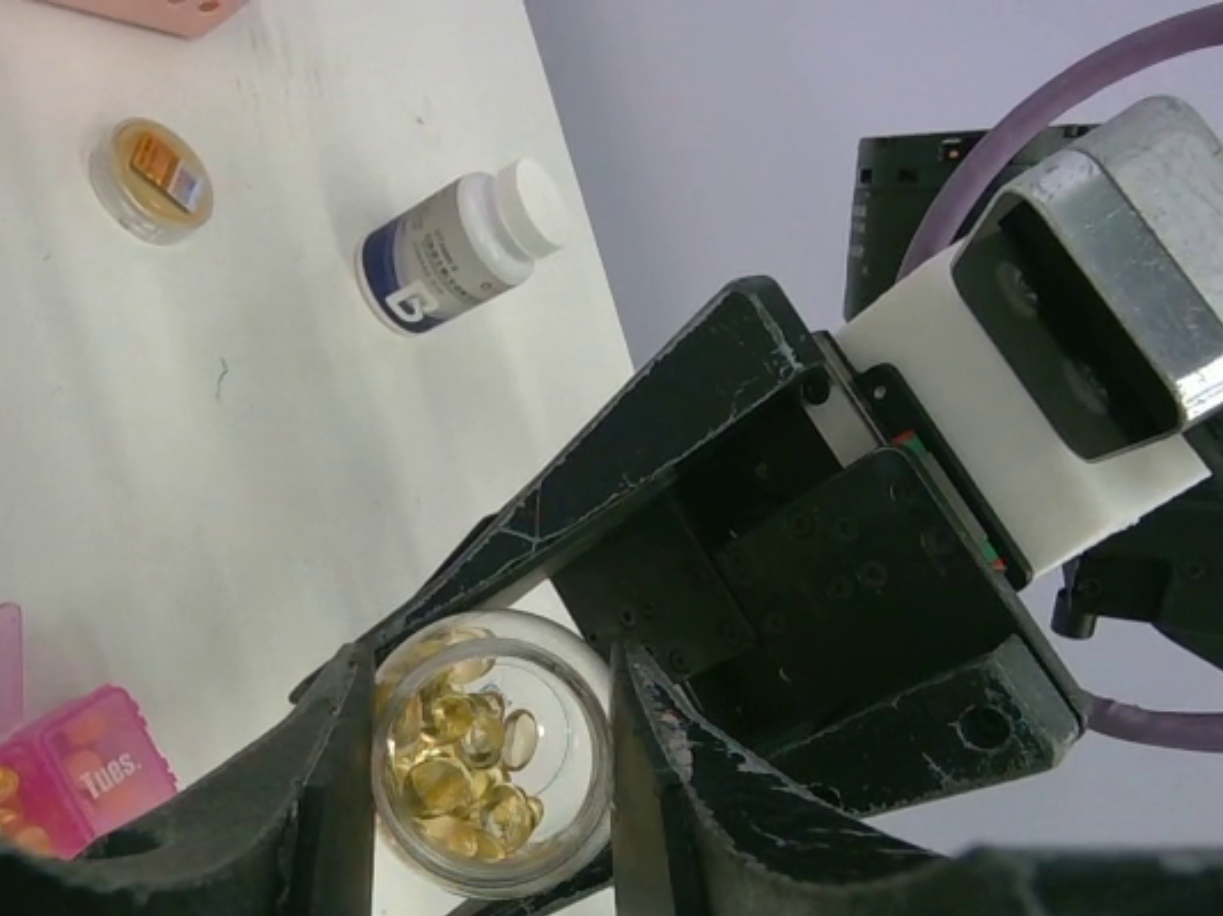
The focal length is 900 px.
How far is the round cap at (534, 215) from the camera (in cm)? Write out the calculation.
Actual span ≈ 3.8 cm
Opposite edges: (509, 165), (552, 251)
Apparent span = √((552 − 509)² + (251 − 165)²) = 96 px
Depth = focal length × actual span ÷ apparent span = 900 × 3.8 ÷ 96 = 35.6 cm
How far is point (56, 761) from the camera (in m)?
0.218
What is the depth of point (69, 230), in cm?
28.4
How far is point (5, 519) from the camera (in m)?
0.245
